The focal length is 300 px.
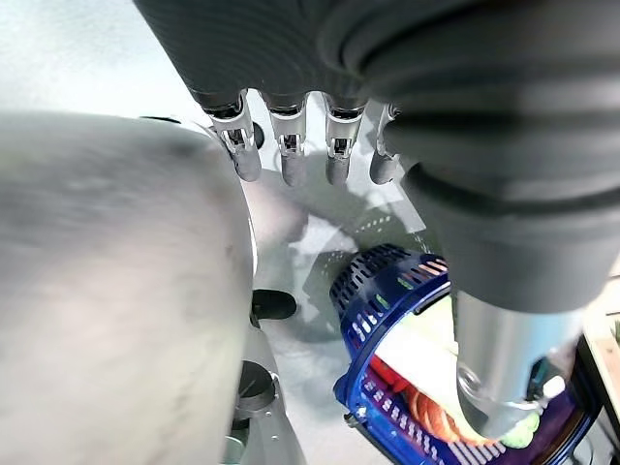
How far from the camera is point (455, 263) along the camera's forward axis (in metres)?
0.07

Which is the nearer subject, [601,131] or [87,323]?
[601,131]

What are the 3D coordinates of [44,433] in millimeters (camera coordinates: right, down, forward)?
(-69, 46, 76)

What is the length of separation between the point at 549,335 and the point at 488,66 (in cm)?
5.3

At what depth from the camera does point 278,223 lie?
0.67m

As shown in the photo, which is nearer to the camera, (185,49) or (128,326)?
(185,49)

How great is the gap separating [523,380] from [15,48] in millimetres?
802

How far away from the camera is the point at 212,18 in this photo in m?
0.06

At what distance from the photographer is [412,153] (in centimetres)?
6.3

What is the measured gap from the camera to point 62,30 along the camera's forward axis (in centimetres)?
50.8

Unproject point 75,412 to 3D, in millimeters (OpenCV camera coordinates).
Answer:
(-64, 42, 81)

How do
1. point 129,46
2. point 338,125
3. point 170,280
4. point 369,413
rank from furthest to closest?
point 129,46 > point 369,413 > point 338,125 > point 170,280

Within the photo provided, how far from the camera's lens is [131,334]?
0.10 metres

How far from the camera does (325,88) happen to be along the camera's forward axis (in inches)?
3.19

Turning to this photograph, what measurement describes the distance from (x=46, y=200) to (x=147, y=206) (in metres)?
0.03

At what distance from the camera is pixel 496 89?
4.2 cm

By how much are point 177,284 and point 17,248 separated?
44 mm

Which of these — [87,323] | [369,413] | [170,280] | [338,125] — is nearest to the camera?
[87,323]

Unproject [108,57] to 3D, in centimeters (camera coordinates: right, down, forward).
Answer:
(-36.3, -34.2, 53.2)

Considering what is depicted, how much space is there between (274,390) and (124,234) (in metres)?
0.33

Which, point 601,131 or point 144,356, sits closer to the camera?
point 601,131

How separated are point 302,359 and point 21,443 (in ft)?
2.48

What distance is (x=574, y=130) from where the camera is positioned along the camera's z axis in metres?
0.04
